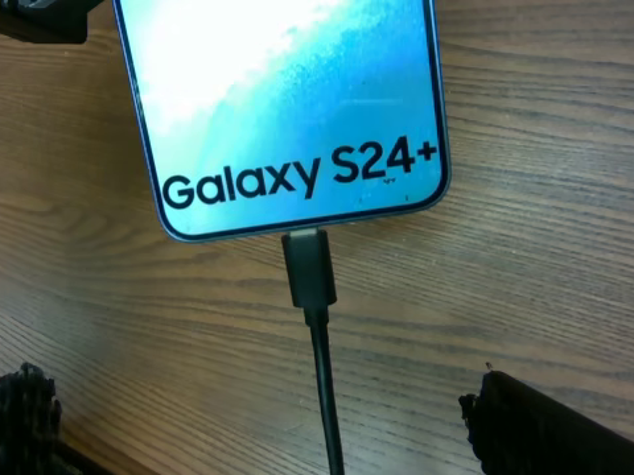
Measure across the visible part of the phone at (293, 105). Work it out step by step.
Actual size ~ 7.4 cm
Opposite edges: (139, 122), (441, 90)
Size in the image = sqrt((441 - 139)**2 + (122 - 90)**2) = 304 px
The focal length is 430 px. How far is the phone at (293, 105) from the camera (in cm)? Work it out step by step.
Depth = focal length * actual size / size in the image = 430 * 7.4 / 304 = 10.5 cm
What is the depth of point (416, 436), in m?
0.257
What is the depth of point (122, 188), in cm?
36.1
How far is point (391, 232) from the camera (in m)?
0.267
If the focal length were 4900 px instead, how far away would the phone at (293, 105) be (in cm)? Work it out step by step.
Depth = focal length * actual size / size in the image = 4900 * 7.4 / 304 = 119.3 cm
